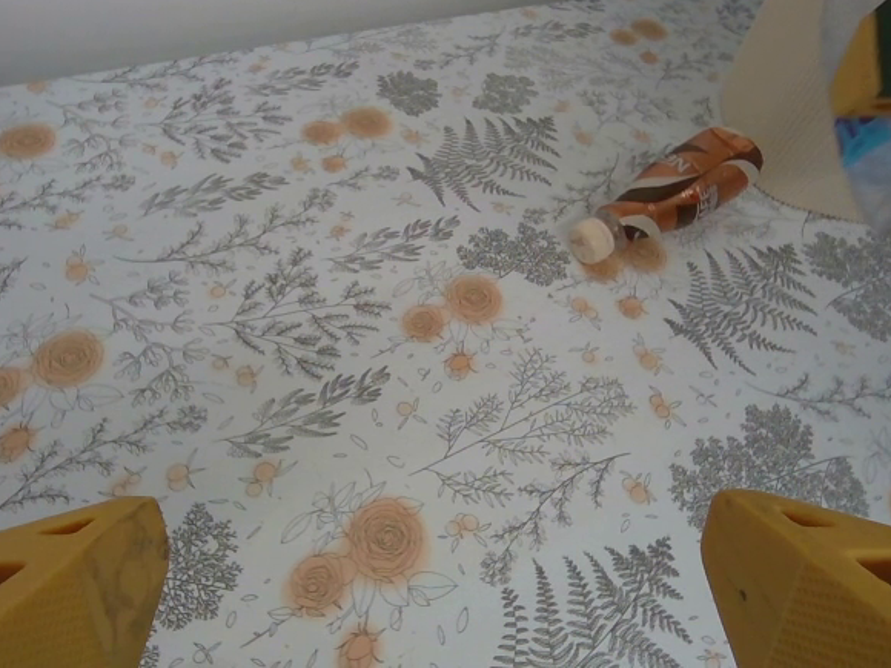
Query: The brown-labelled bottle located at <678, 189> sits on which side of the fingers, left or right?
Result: right
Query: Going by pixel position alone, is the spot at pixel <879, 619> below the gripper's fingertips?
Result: yes
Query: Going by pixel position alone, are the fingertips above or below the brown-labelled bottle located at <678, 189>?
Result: below
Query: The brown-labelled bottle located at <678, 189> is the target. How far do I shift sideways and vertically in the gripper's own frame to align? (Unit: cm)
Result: right by 18.3 cm / down by 4.5 cm
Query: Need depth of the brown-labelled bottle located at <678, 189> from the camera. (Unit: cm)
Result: 44.3 cm
